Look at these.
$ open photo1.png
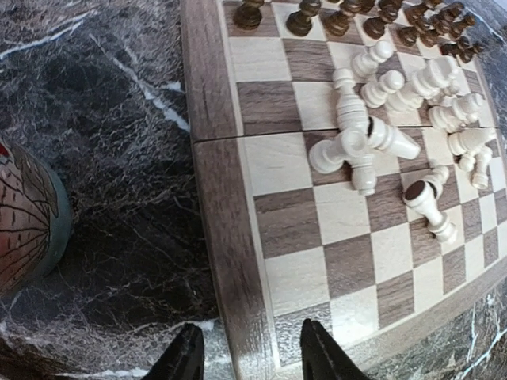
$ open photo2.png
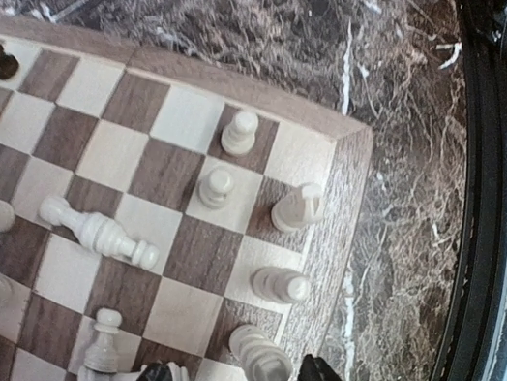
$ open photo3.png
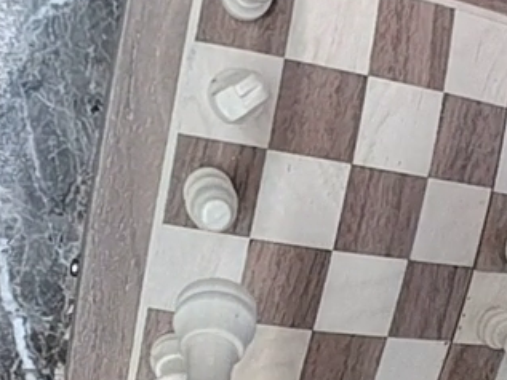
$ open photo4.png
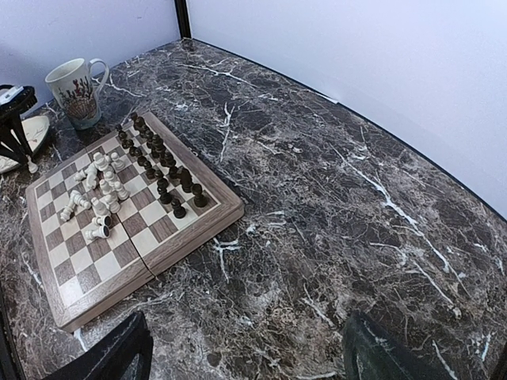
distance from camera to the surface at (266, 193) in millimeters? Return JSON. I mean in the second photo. {"value_mm": 162}
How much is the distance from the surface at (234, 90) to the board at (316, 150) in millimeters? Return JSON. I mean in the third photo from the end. {"value_mm": 53}
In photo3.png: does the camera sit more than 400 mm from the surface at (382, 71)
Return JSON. {"value": false}
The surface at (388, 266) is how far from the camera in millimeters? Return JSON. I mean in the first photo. {"value_mm": 136}
